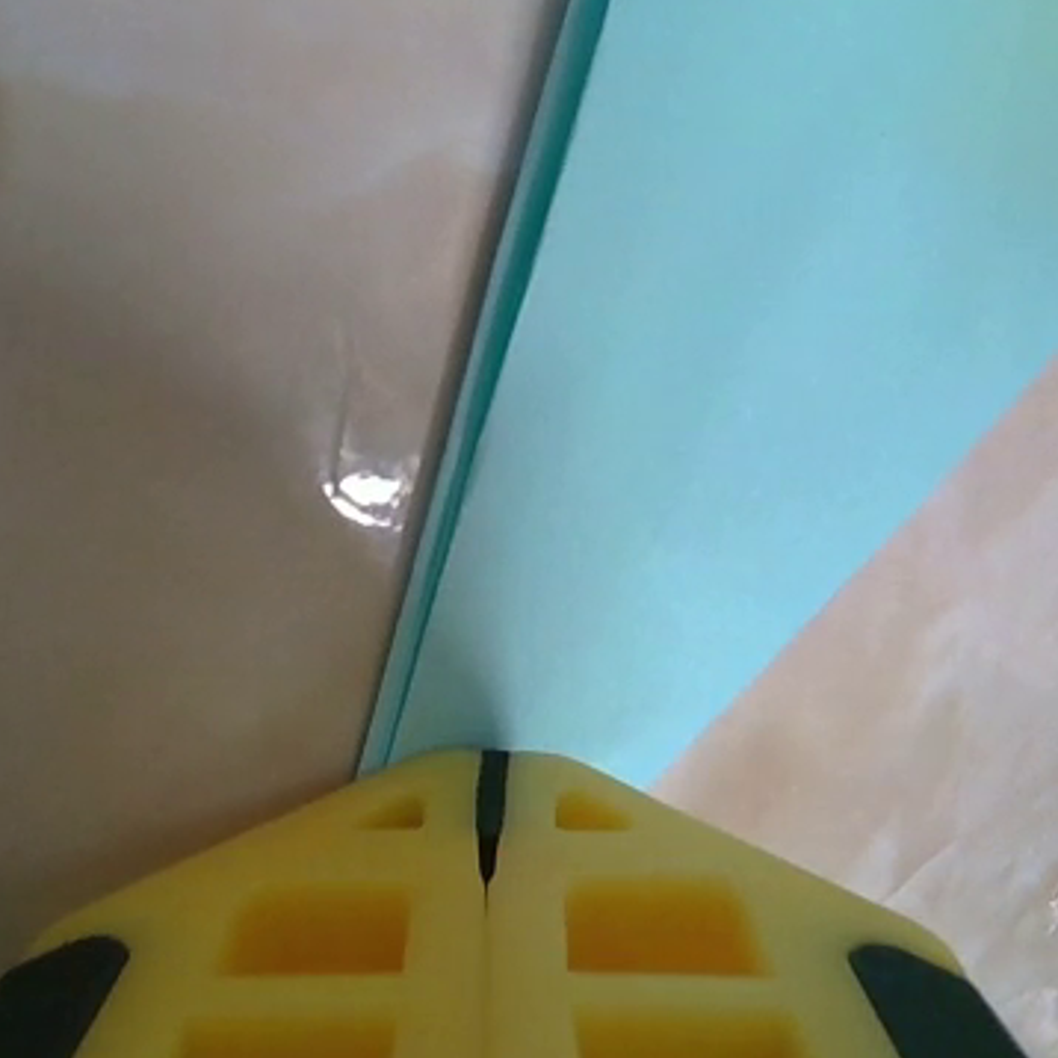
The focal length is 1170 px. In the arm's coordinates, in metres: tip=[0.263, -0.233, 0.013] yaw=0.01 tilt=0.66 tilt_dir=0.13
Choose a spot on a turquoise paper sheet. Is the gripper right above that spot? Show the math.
Turquoise paper sheet: at (882, 125)
Where the gripper would land: (472, 805)
Error right in the image ≈ 0.041 m
Error up in the image ≈ 0.052 m
Image right, in the arm's axes = (cos(yaw), sin(yaw)) = (cos(0.01), sin(0.01)) = (1.000, 0.010)
Image up, in the arm's axes = (-sin(yaw), cos(yaw)) = (-0.010, 1.000)
Move = error right · image right + error up · image up = 0.041 · (1.000, 0.010) + 0.052 · (-0.010, 1.000) = (0.040, 0.052) m
Goal = tip + move = (0.263, -0.233) + (0.040, 0.052) = (0.303, -0.181) m
Length of the move = √(0.040² + 0.052²) = 0.066 m
Lined up (within 0.02 m)? 0.066 ≥ 0.02, so no
